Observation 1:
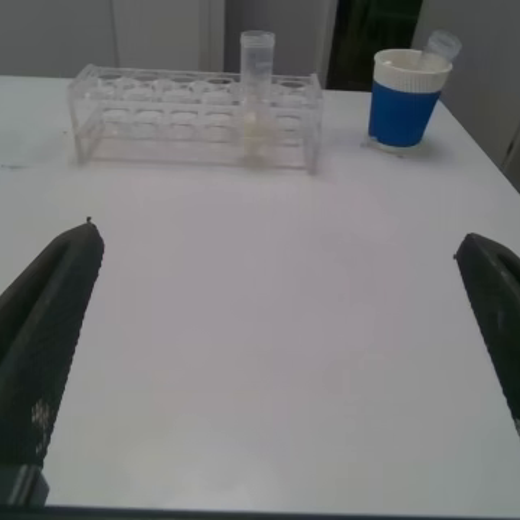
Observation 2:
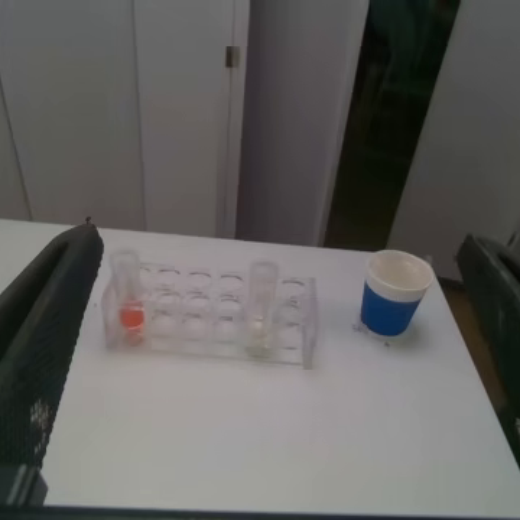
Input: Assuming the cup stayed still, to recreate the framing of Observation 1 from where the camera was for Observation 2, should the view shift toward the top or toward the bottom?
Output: toward the bottom
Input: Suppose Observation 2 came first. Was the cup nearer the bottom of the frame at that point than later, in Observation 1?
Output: yes
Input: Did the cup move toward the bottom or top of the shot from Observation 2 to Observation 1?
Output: top
